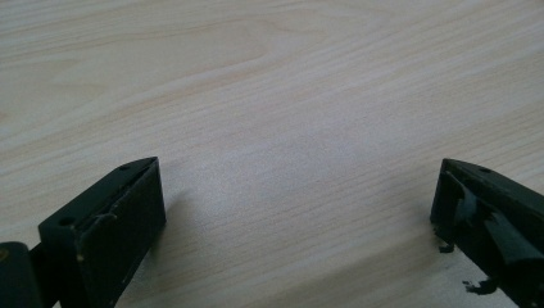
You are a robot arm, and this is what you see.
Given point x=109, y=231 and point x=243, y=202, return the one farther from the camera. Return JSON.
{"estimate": "point x=243, y=202"}
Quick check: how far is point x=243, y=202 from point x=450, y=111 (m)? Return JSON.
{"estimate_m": 0.10}
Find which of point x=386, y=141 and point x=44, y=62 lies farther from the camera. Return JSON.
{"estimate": "point x=44, y=62"}
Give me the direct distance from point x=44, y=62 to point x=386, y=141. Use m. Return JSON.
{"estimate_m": 0.16}
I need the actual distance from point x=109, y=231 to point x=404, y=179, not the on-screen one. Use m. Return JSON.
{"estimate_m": 0.10}
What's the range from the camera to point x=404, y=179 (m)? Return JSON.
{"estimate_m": 0.11}
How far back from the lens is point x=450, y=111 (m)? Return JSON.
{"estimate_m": 0.12}
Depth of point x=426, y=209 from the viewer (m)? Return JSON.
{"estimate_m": 0.10}
